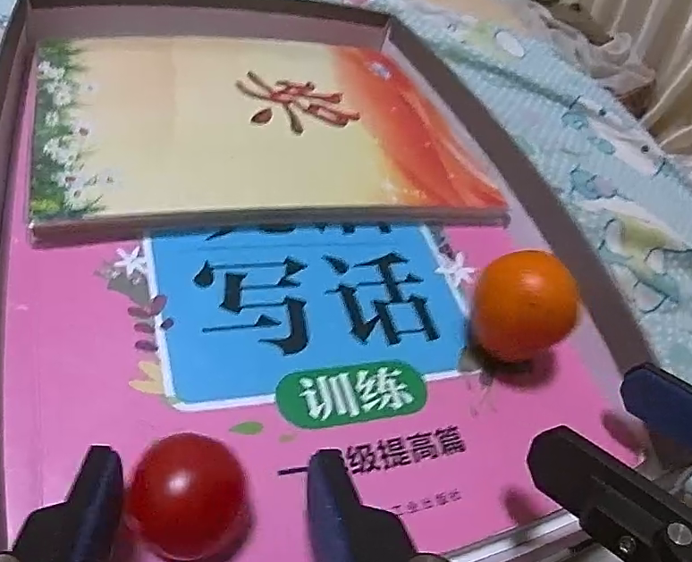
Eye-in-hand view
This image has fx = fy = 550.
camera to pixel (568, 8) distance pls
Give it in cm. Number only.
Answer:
130.1
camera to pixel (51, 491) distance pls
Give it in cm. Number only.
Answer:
11.6
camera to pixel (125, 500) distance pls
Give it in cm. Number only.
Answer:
10.9
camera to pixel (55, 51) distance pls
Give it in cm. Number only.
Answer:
22.7
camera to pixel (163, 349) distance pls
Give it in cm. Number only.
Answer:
15.6
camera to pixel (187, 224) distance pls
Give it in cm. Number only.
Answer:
18.6
